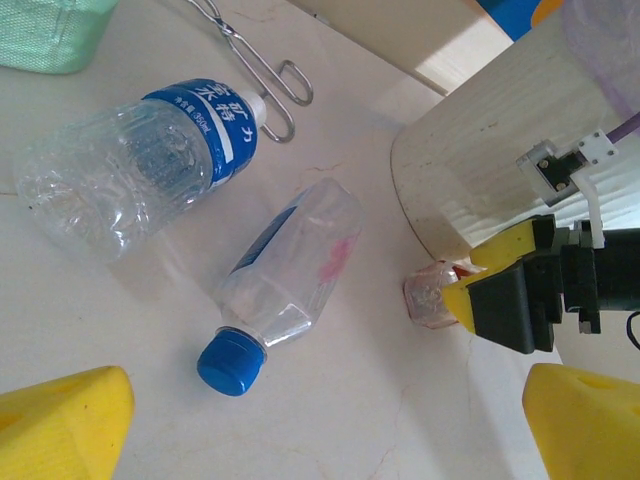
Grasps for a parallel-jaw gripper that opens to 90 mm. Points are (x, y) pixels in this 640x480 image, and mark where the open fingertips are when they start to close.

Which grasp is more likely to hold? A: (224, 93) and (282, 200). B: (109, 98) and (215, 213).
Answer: B

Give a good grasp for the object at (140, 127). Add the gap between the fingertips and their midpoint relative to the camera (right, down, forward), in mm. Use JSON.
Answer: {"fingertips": [[105, 103], [208, 219]], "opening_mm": 81, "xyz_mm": [-89, -42, 216]}

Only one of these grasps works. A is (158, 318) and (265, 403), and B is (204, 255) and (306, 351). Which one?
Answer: B

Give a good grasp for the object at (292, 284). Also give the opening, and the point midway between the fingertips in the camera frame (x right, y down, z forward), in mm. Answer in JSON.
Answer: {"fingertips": [[235, 219], [323, 318]], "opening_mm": 90, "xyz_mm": [-26, 21, 264]}

